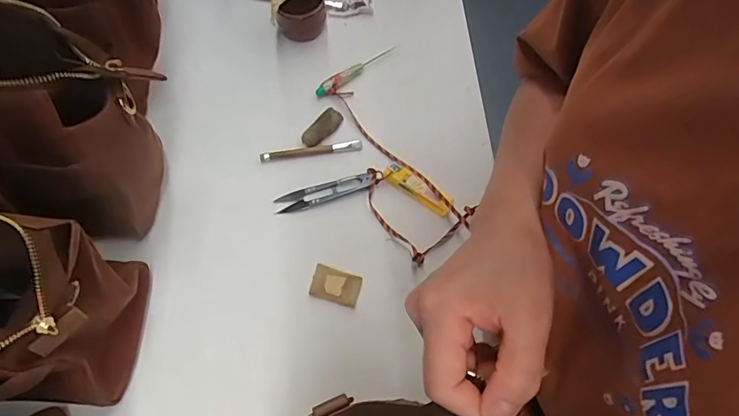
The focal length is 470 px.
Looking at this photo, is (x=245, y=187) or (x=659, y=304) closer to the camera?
(x=659, y=304)

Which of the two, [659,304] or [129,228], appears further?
[129,228]

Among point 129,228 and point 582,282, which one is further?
point 129,228

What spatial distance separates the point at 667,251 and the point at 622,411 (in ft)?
0.273

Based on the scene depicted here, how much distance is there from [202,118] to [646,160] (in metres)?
0.474

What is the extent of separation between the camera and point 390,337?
1.467 ft

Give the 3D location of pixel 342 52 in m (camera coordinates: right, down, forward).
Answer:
(-0.033, -0.191, 0.583)

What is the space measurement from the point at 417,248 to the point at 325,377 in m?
0.153

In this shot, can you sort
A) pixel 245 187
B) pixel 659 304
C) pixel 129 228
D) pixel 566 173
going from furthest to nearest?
1. pixel 245 187
2. pixel 129 228
3. pixel 566 173
4. pixel 659 304

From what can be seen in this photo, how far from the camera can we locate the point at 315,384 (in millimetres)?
445

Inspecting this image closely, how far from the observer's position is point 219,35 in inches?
24.43

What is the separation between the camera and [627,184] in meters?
0.213

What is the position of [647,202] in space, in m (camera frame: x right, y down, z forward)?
(0.121, -0.003, 0.206)

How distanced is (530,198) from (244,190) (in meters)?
0.332

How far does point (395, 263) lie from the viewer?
18.80 inches

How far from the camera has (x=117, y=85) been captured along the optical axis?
0.359m

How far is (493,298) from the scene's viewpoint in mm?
238

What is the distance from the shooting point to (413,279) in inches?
18.51

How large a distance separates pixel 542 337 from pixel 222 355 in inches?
13.43

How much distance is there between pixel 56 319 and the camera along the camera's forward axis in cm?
30.0

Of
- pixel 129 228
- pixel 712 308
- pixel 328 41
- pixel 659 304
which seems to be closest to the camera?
pixel 712 308

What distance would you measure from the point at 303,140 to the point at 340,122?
4.7cm

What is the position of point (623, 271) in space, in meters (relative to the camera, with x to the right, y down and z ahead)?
(0.124, 0.031, 0.231)
